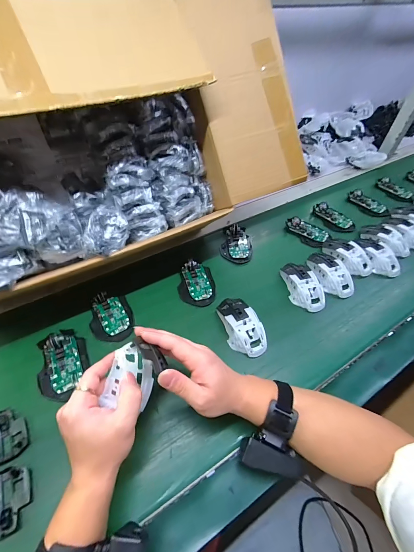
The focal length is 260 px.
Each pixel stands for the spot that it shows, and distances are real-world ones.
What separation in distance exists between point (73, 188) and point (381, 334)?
610mm

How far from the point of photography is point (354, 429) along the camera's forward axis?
32.4 cm

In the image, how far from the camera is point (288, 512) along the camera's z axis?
0.466m

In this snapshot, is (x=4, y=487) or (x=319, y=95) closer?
(x=4, y=487)

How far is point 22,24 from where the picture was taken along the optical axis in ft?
1.105

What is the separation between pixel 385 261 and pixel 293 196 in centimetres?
30.0

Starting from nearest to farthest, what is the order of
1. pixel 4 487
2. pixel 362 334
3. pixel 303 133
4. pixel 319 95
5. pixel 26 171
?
pixel 4 487
pixel 26 171
pixel 362 334
pixel 303 133
pixel 319 95

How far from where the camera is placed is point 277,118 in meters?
0.504

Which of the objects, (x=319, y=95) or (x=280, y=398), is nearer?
(x=280, y=398)

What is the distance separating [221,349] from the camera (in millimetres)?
458

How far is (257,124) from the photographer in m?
0.477

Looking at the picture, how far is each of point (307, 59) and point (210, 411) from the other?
1442 millimetres

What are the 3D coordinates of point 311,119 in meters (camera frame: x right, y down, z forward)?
(0.357, -0.535, 0.894)

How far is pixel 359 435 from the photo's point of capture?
0.321 m

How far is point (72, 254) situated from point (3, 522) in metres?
0.334

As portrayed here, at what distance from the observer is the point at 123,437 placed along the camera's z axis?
29.7cm

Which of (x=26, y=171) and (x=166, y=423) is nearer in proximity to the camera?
(x=166, y=423)

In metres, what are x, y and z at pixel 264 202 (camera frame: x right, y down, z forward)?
(0.158, -0.202, 0.724)

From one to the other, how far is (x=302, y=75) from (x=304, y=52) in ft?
0.284

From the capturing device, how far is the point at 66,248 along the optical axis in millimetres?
395

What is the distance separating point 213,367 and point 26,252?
333 millimetres

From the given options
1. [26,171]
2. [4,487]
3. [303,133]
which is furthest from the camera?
[303,133]

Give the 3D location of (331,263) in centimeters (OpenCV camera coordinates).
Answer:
(25.6, -2.6, 54.3)
